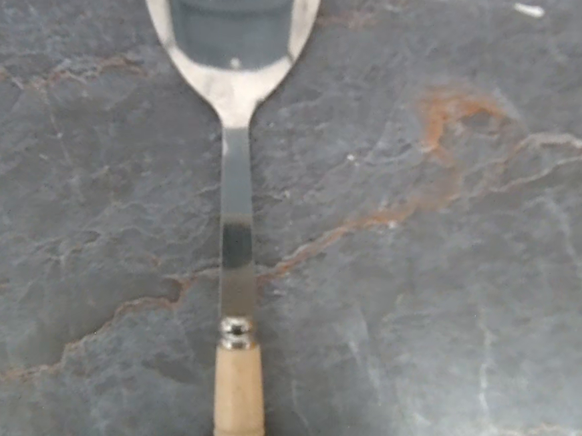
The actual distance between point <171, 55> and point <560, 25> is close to 8 cm.
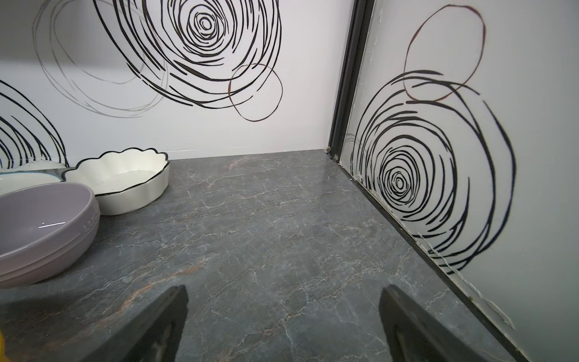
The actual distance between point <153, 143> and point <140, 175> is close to 11 cm.
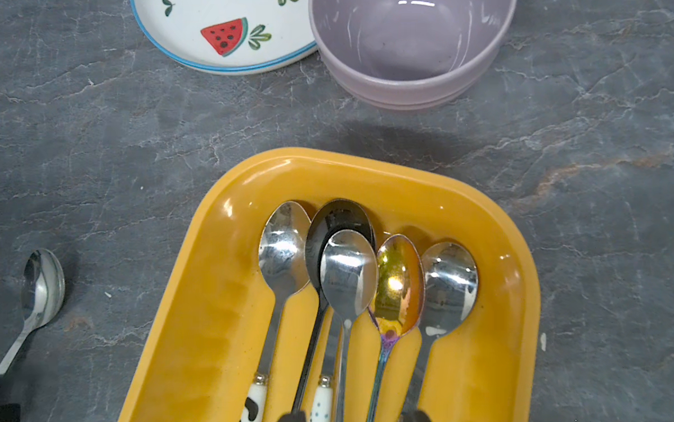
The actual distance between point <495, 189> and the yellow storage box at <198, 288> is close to 18 cm.
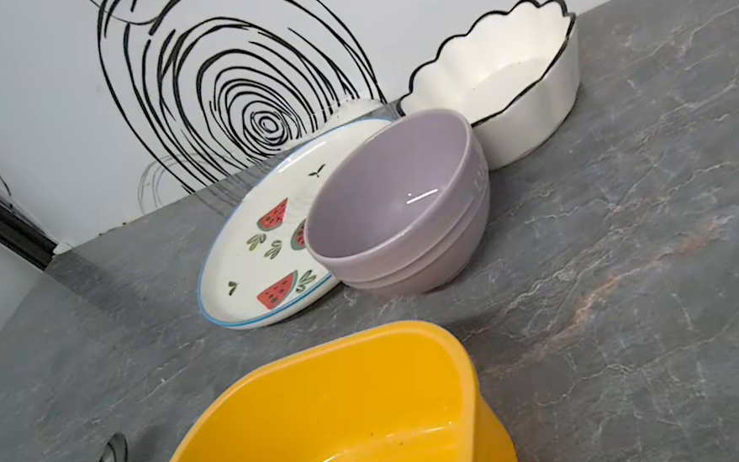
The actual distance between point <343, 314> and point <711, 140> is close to 25 cm.
